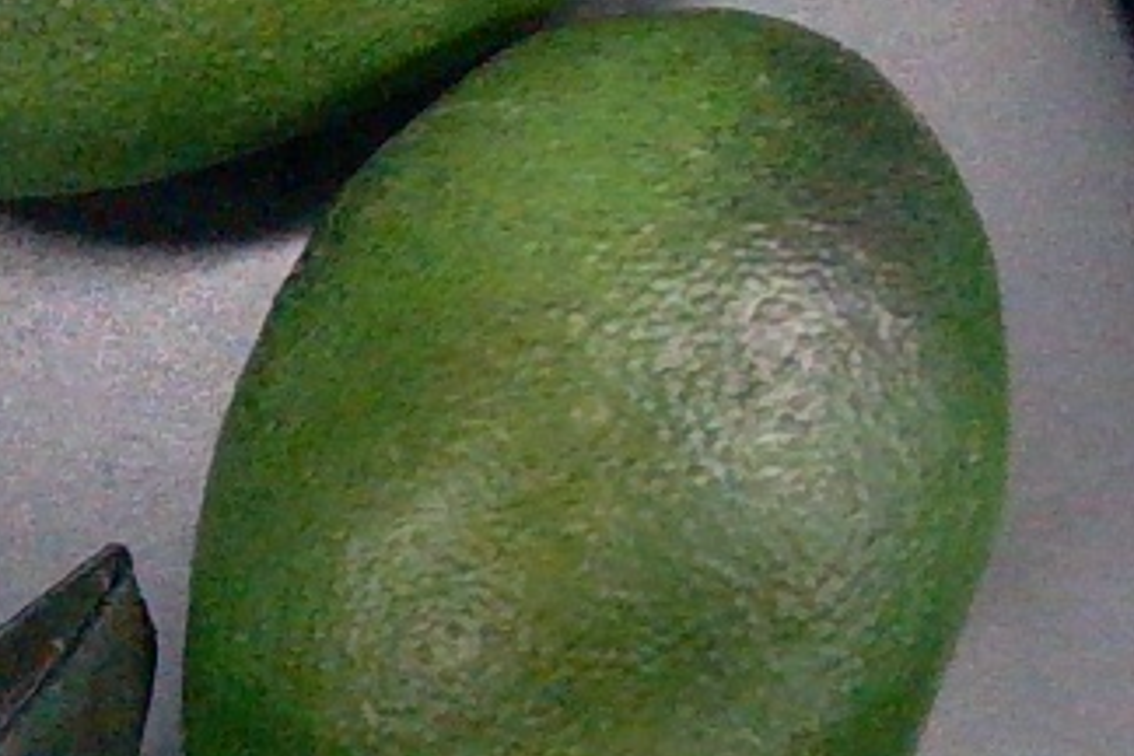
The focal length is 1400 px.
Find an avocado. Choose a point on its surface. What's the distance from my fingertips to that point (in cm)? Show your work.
Where the fingertips would meet: pixel (694, 586), depth ≈ 10.0 cm
Avocado: pixel (600, 575), depth ≈ 8.6 cm
Ahead = object depth - fingertip depth = 8.6 - 10.0 = -1.4 cm
Right of the fingertips ≈ -0.7 cm
Down from the fingertips ≈ -0.4 cm
Straight-line distance = √(ahead² + right² + down²) = √((-1.4)² + (-0.7)² + (-0.4)²) = 1.6 cm
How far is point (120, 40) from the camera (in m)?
0.092
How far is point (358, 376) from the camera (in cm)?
9.3
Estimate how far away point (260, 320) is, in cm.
12.8
